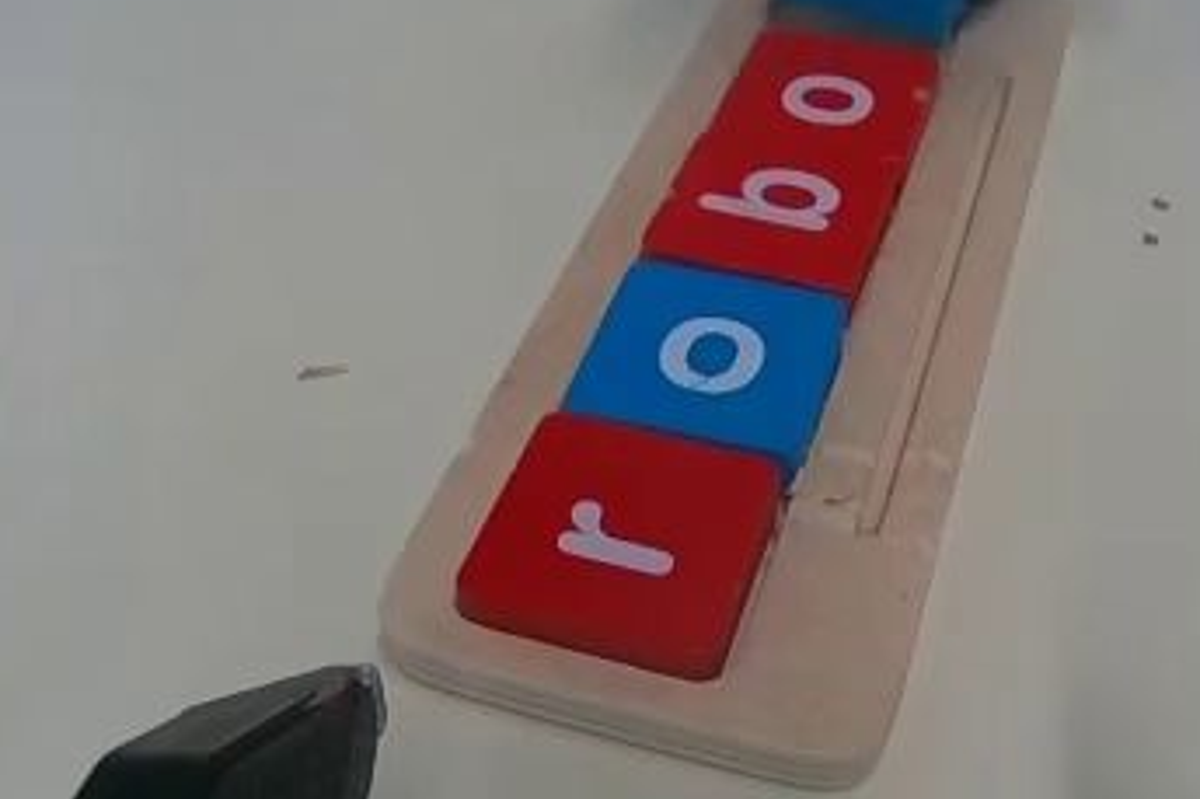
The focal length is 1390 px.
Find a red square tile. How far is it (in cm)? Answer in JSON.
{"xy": [619, 546], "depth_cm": 16.1}
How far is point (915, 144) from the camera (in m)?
0.219
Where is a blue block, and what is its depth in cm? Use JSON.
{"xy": [706, 354], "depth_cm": 18.2}
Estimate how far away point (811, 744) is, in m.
0.154
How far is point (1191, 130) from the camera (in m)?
0.242
